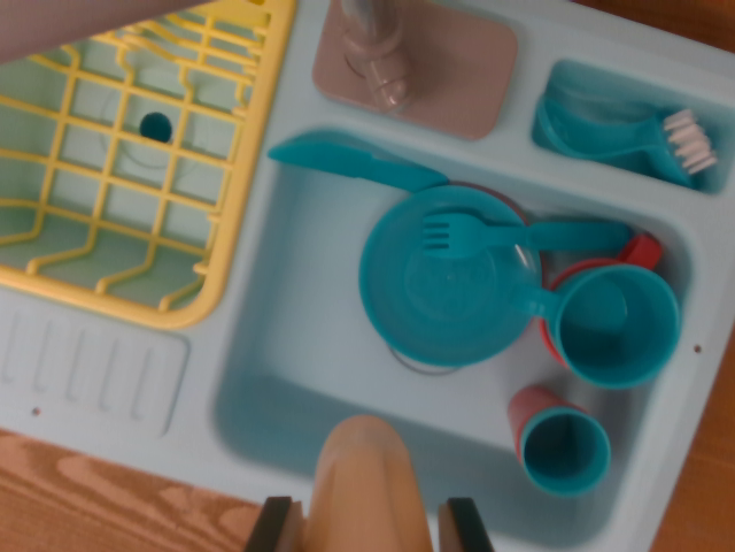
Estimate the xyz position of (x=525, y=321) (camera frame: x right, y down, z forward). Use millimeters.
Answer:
(83, 21, 381)

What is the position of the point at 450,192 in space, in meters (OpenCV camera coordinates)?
(0.042, -0.048, 0.373)

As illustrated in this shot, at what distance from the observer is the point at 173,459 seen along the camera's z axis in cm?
34.9

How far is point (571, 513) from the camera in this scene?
0.381 m

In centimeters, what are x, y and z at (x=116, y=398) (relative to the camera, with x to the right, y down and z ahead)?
(-12.4, 5.6, 34.3)

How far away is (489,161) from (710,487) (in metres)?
0.273

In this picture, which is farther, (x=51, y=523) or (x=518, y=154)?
(x=51, y=523)

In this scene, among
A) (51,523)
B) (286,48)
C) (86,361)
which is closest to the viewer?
(286,48)

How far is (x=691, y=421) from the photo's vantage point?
34.2cm

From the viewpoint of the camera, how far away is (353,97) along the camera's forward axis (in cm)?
30.6

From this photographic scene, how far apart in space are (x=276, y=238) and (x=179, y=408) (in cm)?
9.7

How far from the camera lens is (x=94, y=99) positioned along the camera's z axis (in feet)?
1.256

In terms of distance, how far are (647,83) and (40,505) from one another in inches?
17.38

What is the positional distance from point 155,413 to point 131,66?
0.604ft

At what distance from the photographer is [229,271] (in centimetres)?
33.0

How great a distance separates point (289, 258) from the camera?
38.8 centimetres

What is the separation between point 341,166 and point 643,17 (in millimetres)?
214

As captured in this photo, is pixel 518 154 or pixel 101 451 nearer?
pixel 518 154

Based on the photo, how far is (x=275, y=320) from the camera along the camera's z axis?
392mm

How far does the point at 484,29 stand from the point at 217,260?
15.6 cm

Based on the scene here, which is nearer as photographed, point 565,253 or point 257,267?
point 257,267

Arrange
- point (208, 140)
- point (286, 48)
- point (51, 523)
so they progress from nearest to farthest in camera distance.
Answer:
point (286, 48) < point (208, 140) < point (51, 523)

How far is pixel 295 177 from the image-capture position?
0.360 meters
